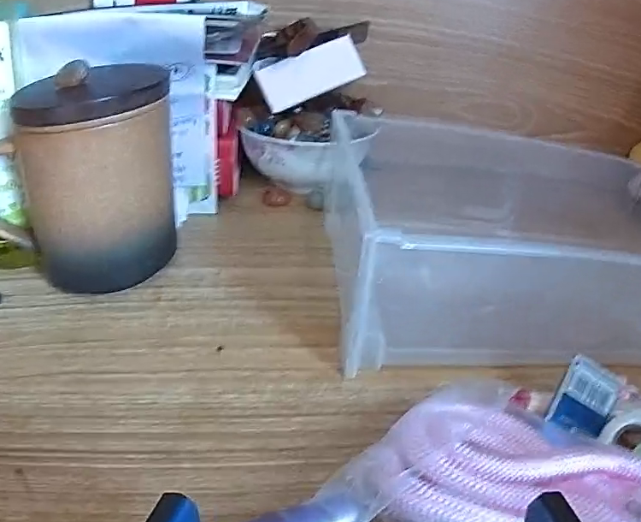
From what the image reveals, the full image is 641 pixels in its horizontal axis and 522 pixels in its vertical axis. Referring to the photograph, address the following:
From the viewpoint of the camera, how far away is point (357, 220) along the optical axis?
22.0cm

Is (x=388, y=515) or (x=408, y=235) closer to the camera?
(x=388, y=515)

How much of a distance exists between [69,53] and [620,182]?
1.301 ft

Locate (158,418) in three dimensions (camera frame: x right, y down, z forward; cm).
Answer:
(-7.2, 6.6, 21.6)

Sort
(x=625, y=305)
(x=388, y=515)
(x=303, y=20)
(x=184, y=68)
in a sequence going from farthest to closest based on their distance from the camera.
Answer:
(x=303, y=20), (x=184, y=68), (x=625, y=305), (x=388, y=515)

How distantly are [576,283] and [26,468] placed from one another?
0.853 ft

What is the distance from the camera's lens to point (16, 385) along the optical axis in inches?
8.82

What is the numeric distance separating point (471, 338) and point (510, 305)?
2.6cm

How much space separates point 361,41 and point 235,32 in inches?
5.47

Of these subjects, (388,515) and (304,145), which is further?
(304,145)

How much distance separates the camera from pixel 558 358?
259 millimetres

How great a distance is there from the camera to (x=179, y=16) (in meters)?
0.265

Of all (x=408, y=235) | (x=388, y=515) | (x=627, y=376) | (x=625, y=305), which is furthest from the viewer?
(x=627, y=376)

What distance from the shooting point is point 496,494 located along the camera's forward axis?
0.501 ft

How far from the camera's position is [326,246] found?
0.344m

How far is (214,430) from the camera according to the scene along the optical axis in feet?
0.695

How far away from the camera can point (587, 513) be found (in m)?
0.135

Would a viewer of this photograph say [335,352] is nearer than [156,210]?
Yes

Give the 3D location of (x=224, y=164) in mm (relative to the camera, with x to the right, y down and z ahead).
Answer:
(-66, -67, 356)

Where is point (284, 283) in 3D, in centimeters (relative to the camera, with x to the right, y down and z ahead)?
(-2.1, 1.3, 30.5)

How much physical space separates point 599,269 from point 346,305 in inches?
4.83

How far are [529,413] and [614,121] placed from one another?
0.397m

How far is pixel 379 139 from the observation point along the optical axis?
34.7 centimetres
